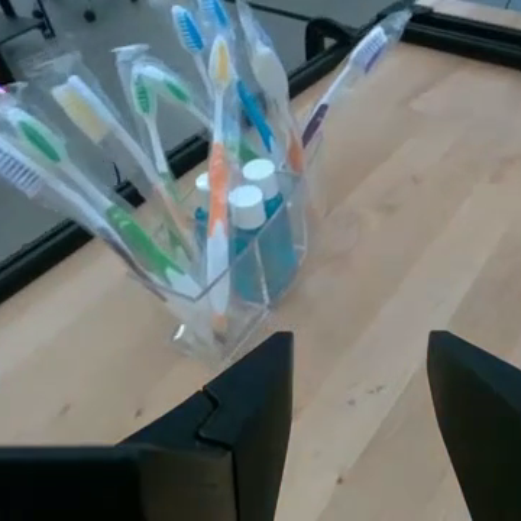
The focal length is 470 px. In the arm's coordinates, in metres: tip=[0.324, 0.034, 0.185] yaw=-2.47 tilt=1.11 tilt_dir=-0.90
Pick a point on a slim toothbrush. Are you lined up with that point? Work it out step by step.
Slim toothbrush: at (77, 100)
Spot straight below the gripper: below the image
Offset right in the image ≈ -0.126 m
Offset up in the image ≈ 0.154 m
Image right, in the arm's axes = (cos(yaw), sin(yaw)) = (cos(-2.47), sin(-2.47)) = (-0.783, -0.622)
Image up, in the arm's axes = (-sin(yaw), cos(yaw)) = (0.622, -0.783)
Move = offset right × image right + offset up × image up = -0.126 × (-0.783, -0.622) + 0.154 × (0.622, -0.783) = (0.194, -0.042) m
New position = tip + move = (0.324, 0.034) + (0.194, -0.042) = (0.518, -0.008) m
Length of the move = √(0.194² + (-0.042)²) = 0.198 m
Lined up (within 0.02 m)? 0.198 ≥ 0.02, so no
